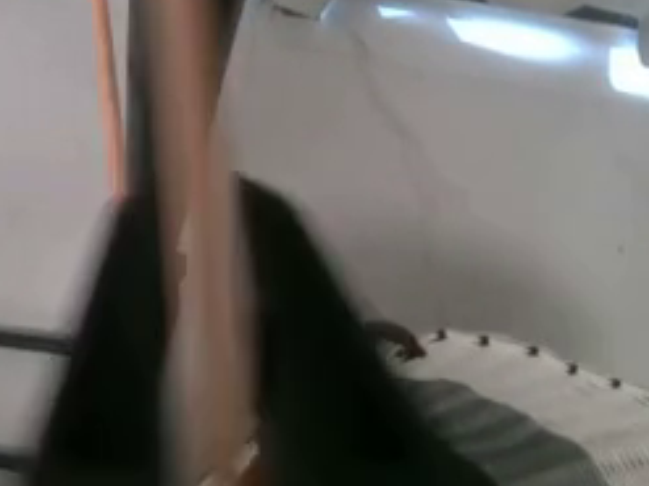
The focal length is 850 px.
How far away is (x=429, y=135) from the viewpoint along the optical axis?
1.217 m

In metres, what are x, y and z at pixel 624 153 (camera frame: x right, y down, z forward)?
(0.396, -0.123, 1.276)

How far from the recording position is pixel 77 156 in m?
1.086

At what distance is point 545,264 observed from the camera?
3.969ft

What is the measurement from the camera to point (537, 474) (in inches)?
34.64

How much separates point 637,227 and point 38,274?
800 millimetres

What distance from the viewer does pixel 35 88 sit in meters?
1.094

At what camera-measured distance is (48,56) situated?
111.0cm

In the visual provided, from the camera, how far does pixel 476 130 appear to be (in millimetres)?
1235

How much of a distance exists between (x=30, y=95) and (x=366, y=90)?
0.462m

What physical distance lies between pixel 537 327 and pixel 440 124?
295 mm

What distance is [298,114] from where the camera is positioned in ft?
3.863

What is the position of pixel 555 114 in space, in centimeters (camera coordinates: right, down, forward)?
(30.7, -17.8, 126.8)

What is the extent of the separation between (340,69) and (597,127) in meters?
0.362

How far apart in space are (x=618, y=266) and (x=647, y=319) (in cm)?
7.6

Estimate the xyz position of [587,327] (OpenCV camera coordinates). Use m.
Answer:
(0.327, 0.108, 1.202)

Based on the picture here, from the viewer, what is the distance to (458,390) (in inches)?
32.00
